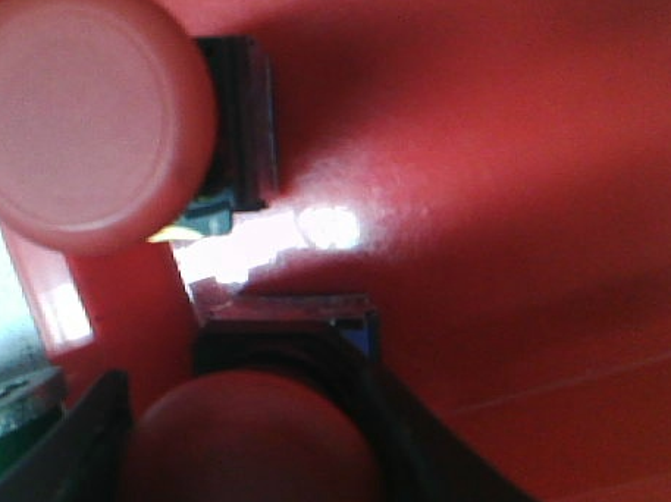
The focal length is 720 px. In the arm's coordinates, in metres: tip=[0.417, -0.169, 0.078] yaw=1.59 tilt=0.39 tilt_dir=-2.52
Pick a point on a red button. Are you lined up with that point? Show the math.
Red button: at (254, 495)
Where the gripper would land: (259, 426)
Gap right in the image: about 0.006 m
Gap up in the image: about 0.001 m
Image right, in the arm's axes = (cos(yaw), sin(yaw)) = (cos(1.59), sin(1.59)) = (-0.019, 1.000)
Image up, in the arm's axes = (-sin(yaw), cos(yaw)) = (-1.000, -0.019)
Move = gap right * image right + gap up * image up = 0.006 * (-0.019, 1.000) + 0.001 * (-1.000, -0.019) = (-0.001, 0.006) m
Goal = tip + move = (0.417, -0.169) + (-0.001, 0.006) = (0.416, -0.163) m
Distance to move = sqrt((-0.001)^2 + 0.006^2) = 0.006 m
Lined up (within 0.02 m)? 0.006 < 0.02, so yes
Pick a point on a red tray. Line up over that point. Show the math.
Red tray: at (480, 112)
Where the gripper would land: (259, 426)
Gap right in the image: about 0.039 m
Gap up in the image: about 0.054 m
Image right, in the arm's axes = (cos(yaw), sin(yaw)) = (cos(1.59), sin(1.59)) = (-0.019, 1.000)
Image up, in the arm's axes = (-sin(yaw), cos(yaw)) = (-1.000, -0.019)
Move = gap right * image right + gap up * image up = 0.039 * (-0.019, 1.000) + 0.054 * (-1.000, -0.019) = (-0.055, 0.038) m
Goal = tip + move = (0.417, -0.169) + (-0.055, 0.038) = (0.362, -0.131) m
Distance to move = sqrt((-0.055)^2 + 0.038^2) = 0.067 m
Lined up before moving (within 0.02 m)? 0.067 >= 0.02, so no
